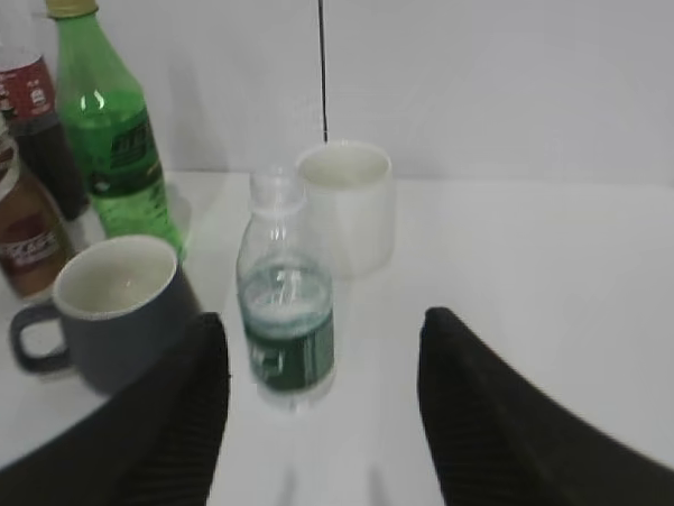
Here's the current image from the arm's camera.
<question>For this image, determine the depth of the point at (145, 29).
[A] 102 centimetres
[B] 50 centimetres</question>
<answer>[B]</answer>
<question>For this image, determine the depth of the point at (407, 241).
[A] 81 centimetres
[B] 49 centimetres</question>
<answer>[B]</answer>
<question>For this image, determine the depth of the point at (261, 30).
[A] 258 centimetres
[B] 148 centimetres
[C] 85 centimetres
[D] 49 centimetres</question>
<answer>[D]</answer>
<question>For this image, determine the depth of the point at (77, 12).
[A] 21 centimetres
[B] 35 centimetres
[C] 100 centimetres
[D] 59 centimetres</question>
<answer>[B]</answer>
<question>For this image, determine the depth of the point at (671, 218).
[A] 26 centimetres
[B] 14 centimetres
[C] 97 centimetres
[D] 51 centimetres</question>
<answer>[D]</answer>
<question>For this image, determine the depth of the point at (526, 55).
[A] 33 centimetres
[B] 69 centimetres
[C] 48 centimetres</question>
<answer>[C]</answer>
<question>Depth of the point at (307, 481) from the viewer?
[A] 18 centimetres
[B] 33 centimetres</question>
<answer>[B]</answer>
